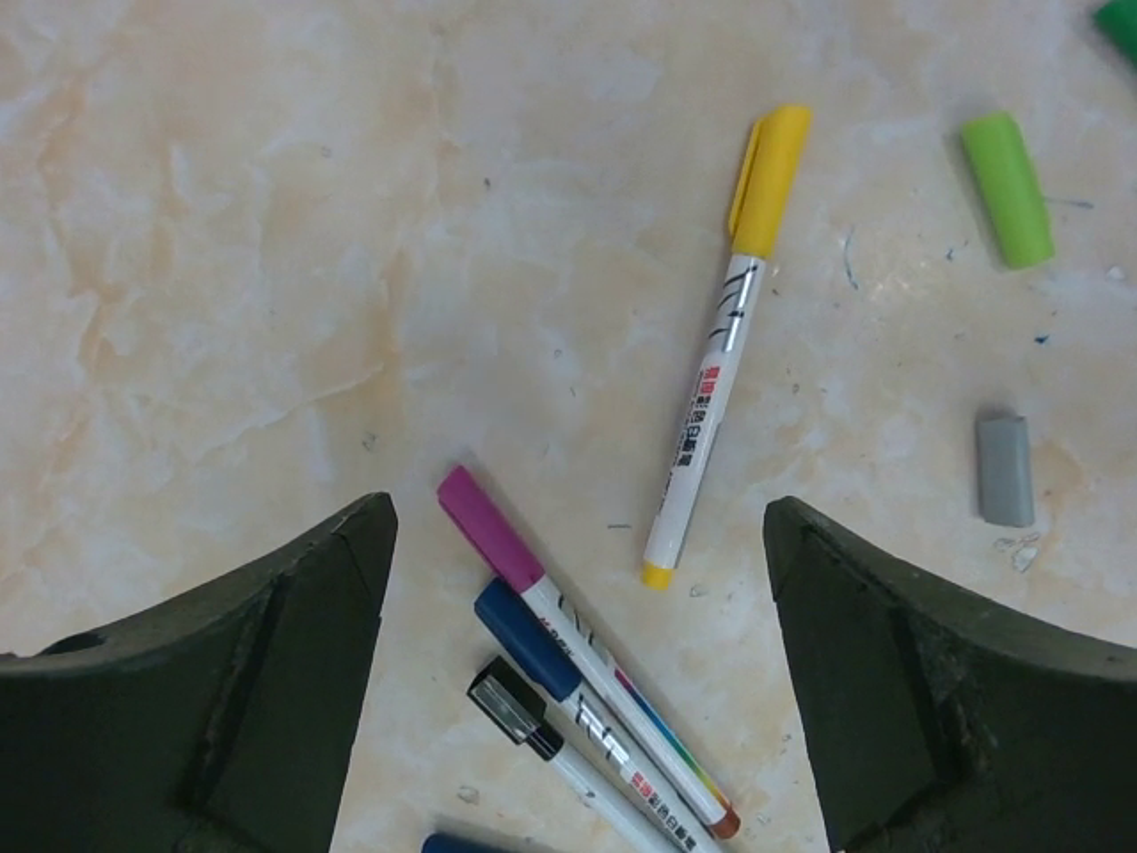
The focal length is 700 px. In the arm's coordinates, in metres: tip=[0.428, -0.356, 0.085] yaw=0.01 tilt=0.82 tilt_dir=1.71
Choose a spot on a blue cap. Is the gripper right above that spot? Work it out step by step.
Blue cap: at (500, 605)
Spot straight below the gripper: (615, 477)
Error right in the picture ≈ -0.034 m
Error up in the picture ≈ -0.038 m
Picture right, in the arm's axes = (cos(yaw), sin(yaw)) = (cos(0.01), sin(0.01)) = (1.000, 0.010)
Picture up, in the arm's axes = (-sin(yaw), cos(yaw)) = (-0.010, 1.000)
Move = error right · picture right + error up · picture up = -0.034 · (1.000, 0.010) + (-0.038) · (-0.010, 1.000) = (-0.034, -0.038) m
Goal = tip + move = (0.428, -0.356) + (-0.034, -0.038) = (0.394, -0.394) m
Distance to move = √((-0.034)² + (-0.038)²) = 0.051 m
Lined up (within 0.02 m)? 0.051 ≥ 0.02, so no
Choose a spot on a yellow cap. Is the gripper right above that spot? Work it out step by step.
Yellow cap: at (775, 146)
Spot straight below the gripper: (615, 477)
Error right in the picture ≈ 0.046 m
Error up in the picture ≈ 0.093 m
Picture right, in the arm's axes = (cos(yaw), sin(yaw)) = (cos(0.01), sin(0.01)) = (1.000, 0.010)
Picture up, in the arm's axes = (-sin(yaw), cos(yaw)) = (-0.010, 1.000)
Move = error right · picture right + error up · picture up = 0.046 · (1.000, 0.010) + 0.093 · (-0.010, 1.000) = (0.045, 0.093) m
Goal = tip + move = (0.428, -0.356) + (0.045, 0.093) = (0.473, -0.263) m
Distance to move = √(0.045² + 0.093²) = 0.103 m
Lined up (within 0.02 m)? 0.103 ≥ 0.02, so no
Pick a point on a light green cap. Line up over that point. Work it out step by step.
Light green cap: at (992, 137)
Spot straight below the gripper: (615, 477)
Error right in the picture ≈ 0.102 m
Error up in the picture ≈ 0.093 m
Picture right, in the arm's axes = (cos(yaw), sin(yaw)) = (cos(0.01), sin(0.01)) = (1.000, 0.010)
Picture up, in the arm's axes = (-sin(yaw), cos(yaw)) = (-0.010, 1.000)
Move = error right · picture right + error up · picture up = 0.102 · (1.000, 0.010) + 0.093 · (-0.010, 1.000) = (0.101, 0.094) m
Goal = tip + move = (0.428, -0.356) + (0.101, 0.094) = (0.529, -0.262) m
Distance to move = √(0.101² + 0.094²) = 0.138 m
Lined up before the move (within 0.02 m)? 0.138 ≥ 0.02, so no
